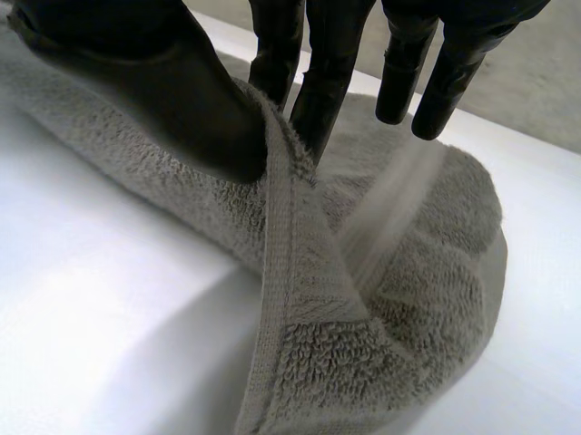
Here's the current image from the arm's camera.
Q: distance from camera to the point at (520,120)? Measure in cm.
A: Roughly 58.0 cm from the viewpoint.
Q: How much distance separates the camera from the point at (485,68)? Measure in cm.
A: Roughly 57.8 cm from the viewpoint.
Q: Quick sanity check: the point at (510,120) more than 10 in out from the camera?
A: Yes
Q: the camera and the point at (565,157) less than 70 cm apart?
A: Yes
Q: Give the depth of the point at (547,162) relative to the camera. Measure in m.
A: Roughly 0.494 m from the viewpoint.
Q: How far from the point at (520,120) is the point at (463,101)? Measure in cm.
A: It's about 9.5 cm.
